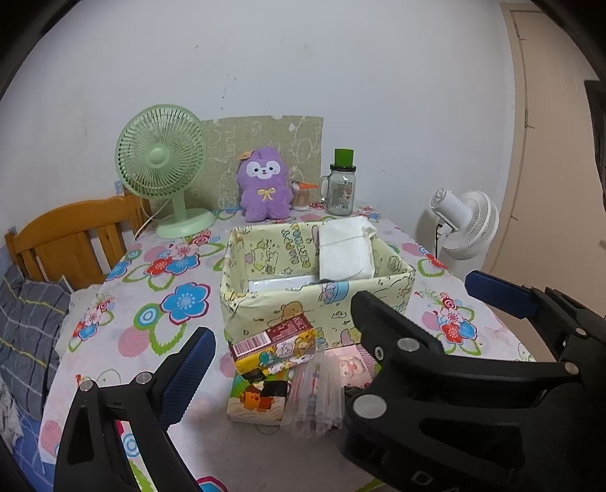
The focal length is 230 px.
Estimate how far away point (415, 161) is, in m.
0.76
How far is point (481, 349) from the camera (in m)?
0.25
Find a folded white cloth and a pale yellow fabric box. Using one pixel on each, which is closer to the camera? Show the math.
Folded white cloth: pixel (345, 249), depth ≈ 30.2 cm
Pale yellow fabric box: pixel (288, 307), depth ≈ 20.4 cm
Comparison: 20.4 < 30.2
Closer to the camera: pale yellow fabric box
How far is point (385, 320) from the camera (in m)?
0.09
